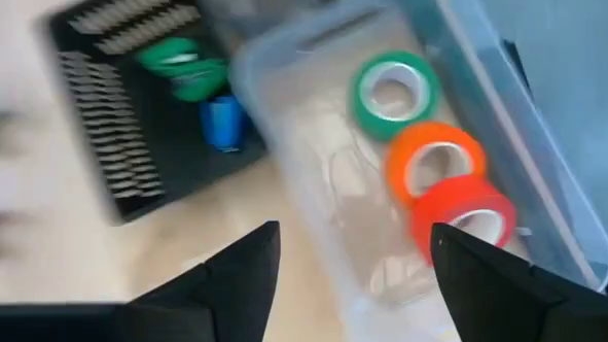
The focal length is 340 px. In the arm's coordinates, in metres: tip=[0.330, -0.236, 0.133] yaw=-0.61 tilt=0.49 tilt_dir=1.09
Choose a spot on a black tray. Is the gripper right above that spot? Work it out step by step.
Black tray: at (103, 118)
Going straight down, the gripper lands at: (355, 229)
Gap right in the image ~ -0.178 m
Gap up in the image ~ 0.078 m
Image right, in the arm's axes = (cos(yaw), sin(yaw)) = (cos(-0.61), sin(-0.61)) = (0.820, -0.573)
Image up, in the arm's axes = (-sin(yaw), cos(yaw)) = (0.573, 0.820)
Move = gap right * image right + gap up * image up = -0.178 * (0.820, -0.573) + 0.078 * (0.573, 0.820) = (-0.101, 0.166) m
Goal = tip + move = (0.330, -0.236) + (-0.101, 0.166) = (0.229, -0.070) m
Length of the move = sqrt((-0.101)**2 + 0.166**2) = 0.194 m
Lined up (within 0.02 m)? 0.194 >= 0.02, so no
